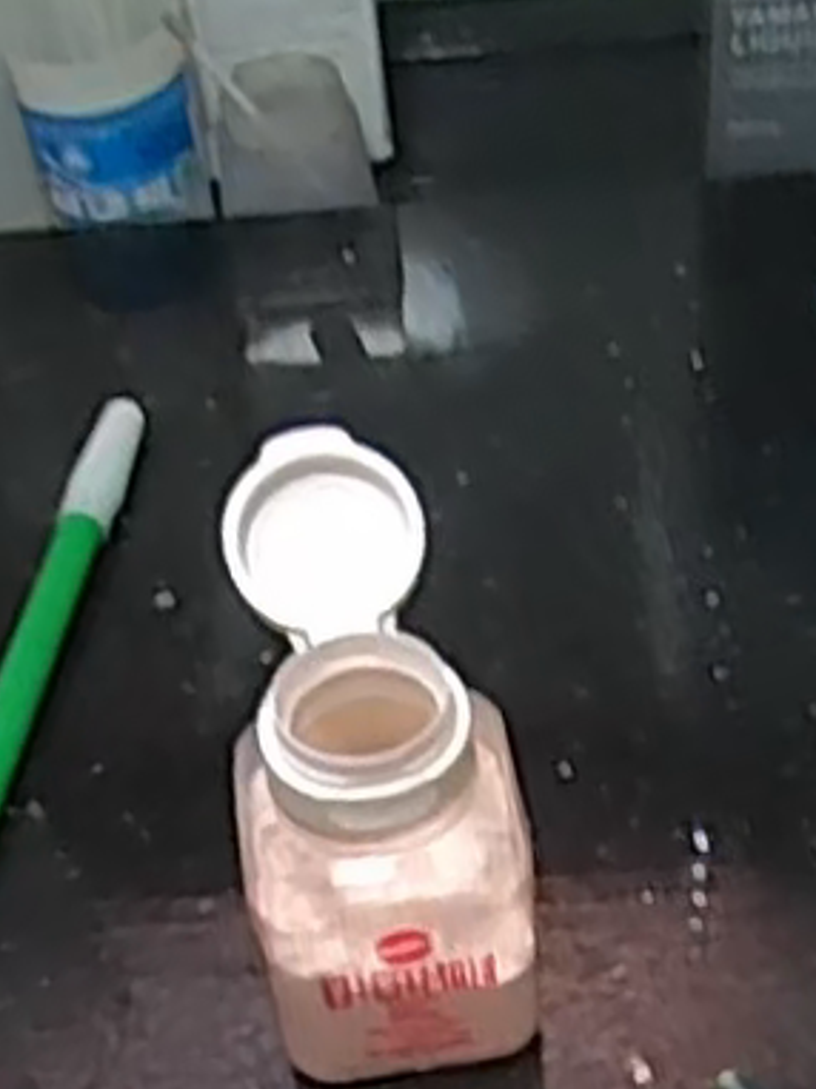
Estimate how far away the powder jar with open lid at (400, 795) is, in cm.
28.2
